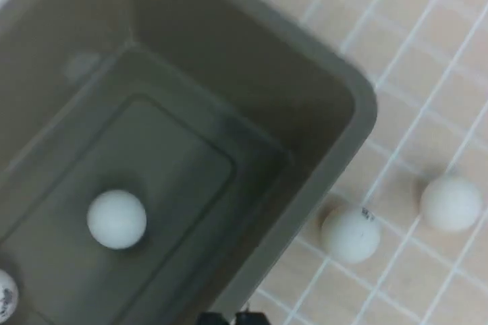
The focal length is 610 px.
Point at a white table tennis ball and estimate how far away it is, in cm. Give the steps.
Location: (117, 214)
Opposite edges: (116, 189), (116, 249)
Size in the image = 249 − 189 = 60 px
True size ≈ 4.0 cm
Distance = focal length × true size ÷ size in the image = 610 × 4.0 ÷ 60 = 40.7 cm
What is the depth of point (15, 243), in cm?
42.8
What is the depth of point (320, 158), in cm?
37.3
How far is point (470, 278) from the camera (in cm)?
44.9
